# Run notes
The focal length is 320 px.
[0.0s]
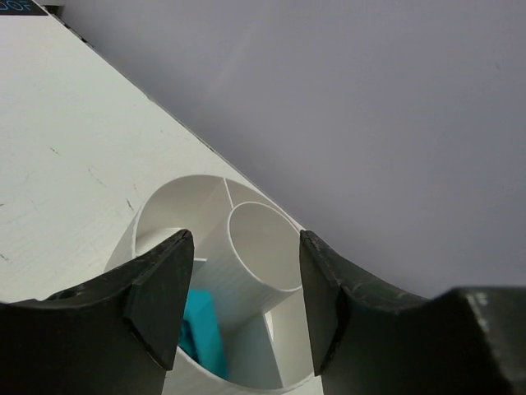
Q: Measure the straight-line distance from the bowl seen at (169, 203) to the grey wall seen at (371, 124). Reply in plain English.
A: ~29.9 cm
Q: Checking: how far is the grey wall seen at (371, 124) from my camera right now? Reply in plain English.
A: 41.9 cm, roughly.
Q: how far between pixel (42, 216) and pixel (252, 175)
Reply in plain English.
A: Somewhere around 30.3 cm.
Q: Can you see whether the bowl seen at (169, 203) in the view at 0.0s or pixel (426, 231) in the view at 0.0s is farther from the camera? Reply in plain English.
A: Pixel (426, 231) in the view at 0.0s is the more distant one.
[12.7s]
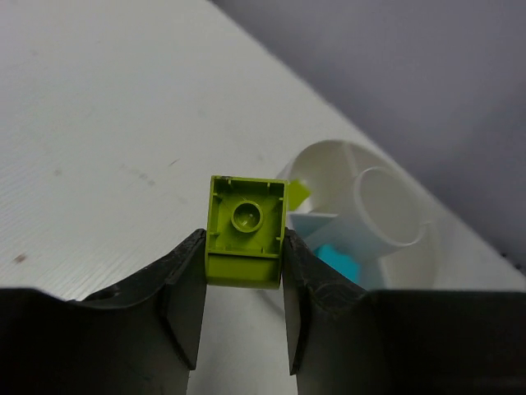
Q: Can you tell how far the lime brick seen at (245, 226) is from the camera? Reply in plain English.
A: The depth is 13.6 cm.
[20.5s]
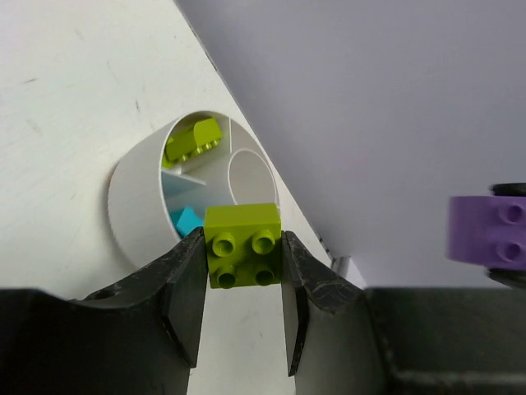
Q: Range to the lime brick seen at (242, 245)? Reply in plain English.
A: Depth: 13.3 cm.
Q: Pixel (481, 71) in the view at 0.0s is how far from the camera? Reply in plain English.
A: It's 36.1 cm away.
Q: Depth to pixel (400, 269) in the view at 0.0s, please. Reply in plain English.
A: Approximately 50.6 cm.
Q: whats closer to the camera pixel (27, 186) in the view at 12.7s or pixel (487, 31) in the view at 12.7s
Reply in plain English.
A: Pixel (27, 186) in the view at 12.7s, I think.
